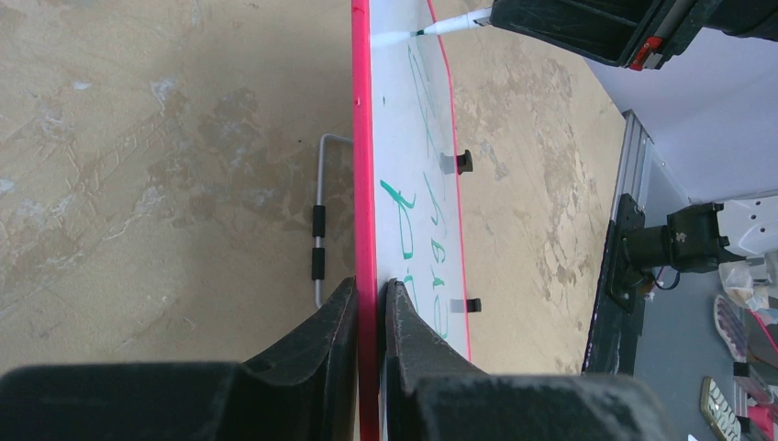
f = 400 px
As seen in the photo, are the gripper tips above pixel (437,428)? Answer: Yes
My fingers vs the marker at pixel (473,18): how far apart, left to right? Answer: Right by 2.2 in
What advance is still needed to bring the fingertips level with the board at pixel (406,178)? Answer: 2.5 in
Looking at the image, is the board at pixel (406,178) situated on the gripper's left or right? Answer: Right
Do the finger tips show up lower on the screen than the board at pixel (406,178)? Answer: Yes
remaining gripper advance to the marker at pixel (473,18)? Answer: 6.8 in
